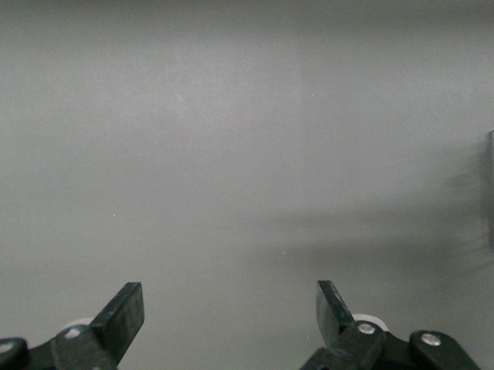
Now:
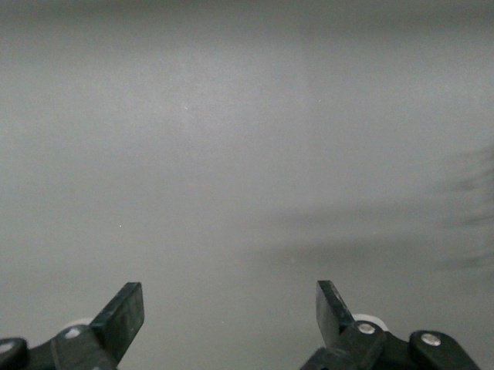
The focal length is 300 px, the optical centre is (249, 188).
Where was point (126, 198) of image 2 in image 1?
[120, 187]
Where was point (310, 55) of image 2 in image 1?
[304, 49]
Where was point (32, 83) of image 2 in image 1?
[27, 71]
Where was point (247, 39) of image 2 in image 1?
[242, 32]
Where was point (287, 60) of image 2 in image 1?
[281, 54]
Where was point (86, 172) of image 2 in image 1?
[81, 161]
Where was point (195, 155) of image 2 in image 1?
[189, 146]
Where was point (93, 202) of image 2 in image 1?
[87, 191]
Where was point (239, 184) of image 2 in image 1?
[232, 176]
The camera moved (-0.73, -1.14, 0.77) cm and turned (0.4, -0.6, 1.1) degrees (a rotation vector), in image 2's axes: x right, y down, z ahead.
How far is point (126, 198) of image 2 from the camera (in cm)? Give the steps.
In image 1: (120, 187)
Lens distortion: small
Without the rotation = (120, 187) rotated by (-0.4, 0.6, -1.1) degrees = (124, 192)
Parallax in y = 192 − 198 = -6 px, too small to triangulate
Estimated depth ≈ 55.1 cm
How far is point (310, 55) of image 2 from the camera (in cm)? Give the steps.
In image 1: (304, 49)
Lens distortion: small
Without the rotation = (304, 49) rotated by (-0.4, 0.6, -1.1) degrees = (304, 50)
Parallax in x = 304 − 310 = -6 px, too small to triangulate
Estimated depth ≈ 50.5 cm
